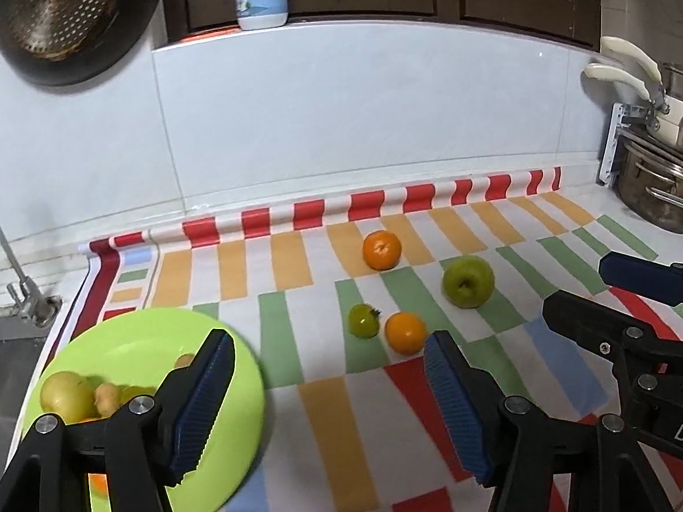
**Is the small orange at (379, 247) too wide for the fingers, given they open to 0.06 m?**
No.

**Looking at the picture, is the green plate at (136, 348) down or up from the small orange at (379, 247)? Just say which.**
Down.

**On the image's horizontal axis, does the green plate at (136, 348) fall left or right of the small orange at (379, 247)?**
Left.

